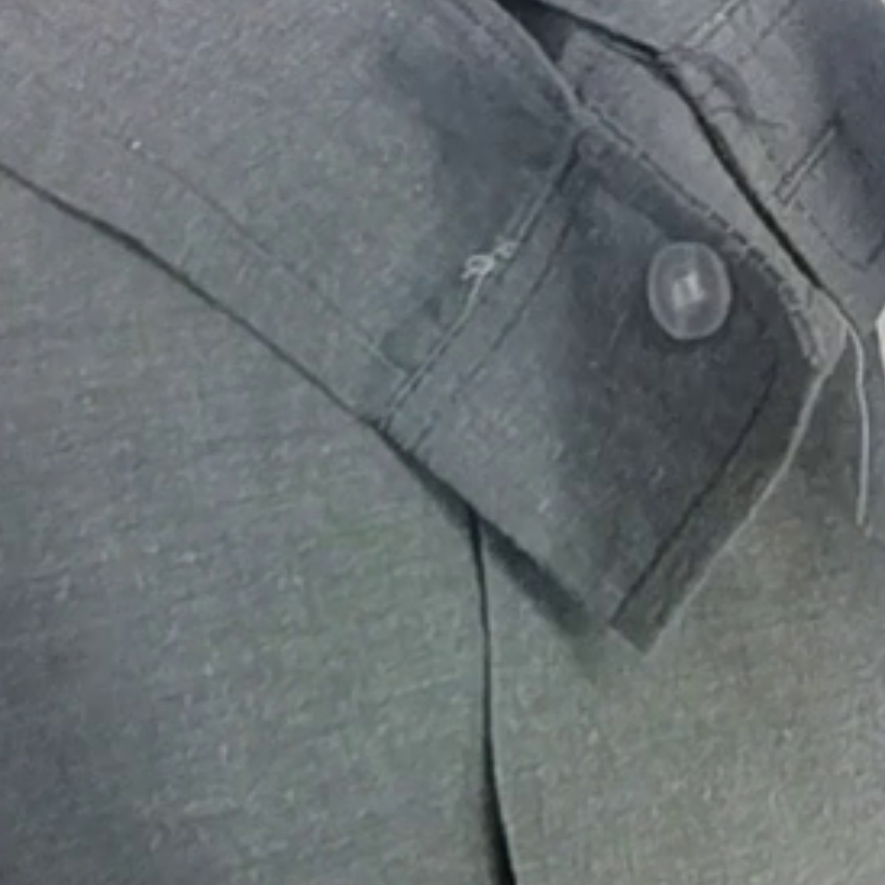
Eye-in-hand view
How wide should I open the fingers to get around the pale button (centimetres)? -> 1.2 cm.
Estimate the real-world distance between the pale button located at (686, 276) and the grey shirt located at (176, 621). Measure in centimetres. -> 8.5 cm.
